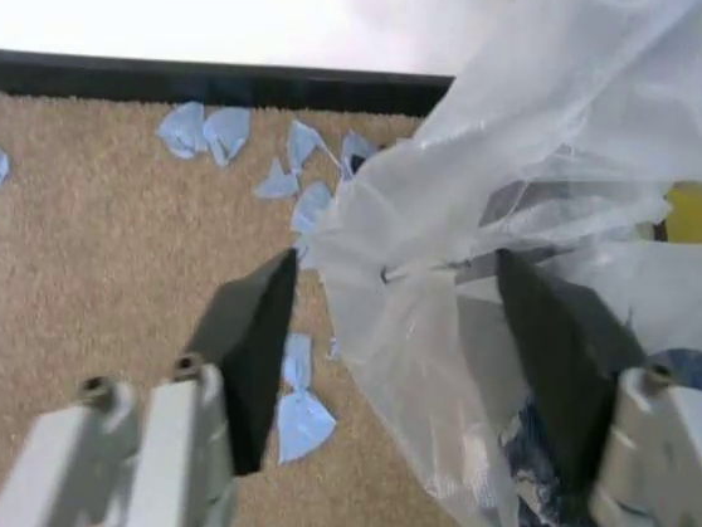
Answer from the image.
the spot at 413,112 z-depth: 51 cm
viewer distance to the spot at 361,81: 47 cm
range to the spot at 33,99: 48 cm
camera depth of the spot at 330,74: 47 cm
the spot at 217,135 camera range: 48 cm
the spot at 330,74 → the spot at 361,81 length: 4 cm
